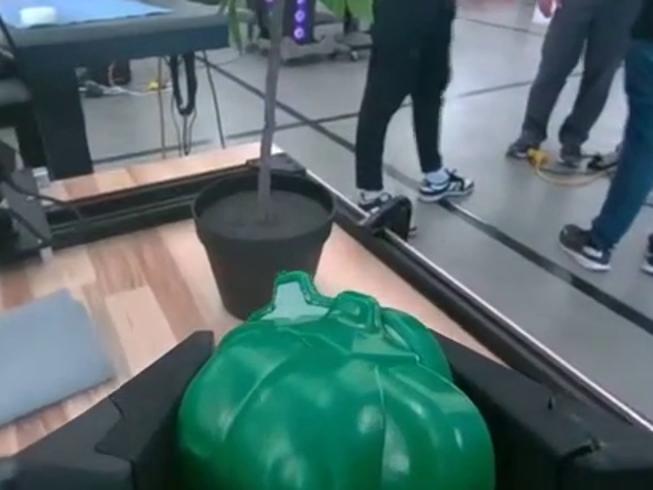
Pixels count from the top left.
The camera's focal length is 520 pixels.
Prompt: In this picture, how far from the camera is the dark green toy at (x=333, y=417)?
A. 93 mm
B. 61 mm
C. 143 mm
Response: B

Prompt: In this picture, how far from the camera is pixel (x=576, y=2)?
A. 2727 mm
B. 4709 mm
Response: A

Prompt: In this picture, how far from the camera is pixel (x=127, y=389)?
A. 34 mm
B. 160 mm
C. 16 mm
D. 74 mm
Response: D

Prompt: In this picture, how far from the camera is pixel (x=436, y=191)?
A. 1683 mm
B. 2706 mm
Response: B

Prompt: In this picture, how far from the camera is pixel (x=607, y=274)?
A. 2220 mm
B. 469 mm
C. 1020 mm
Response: A

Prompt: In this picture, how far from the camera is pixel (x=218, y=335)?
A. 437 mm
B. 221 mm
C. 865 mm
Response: A

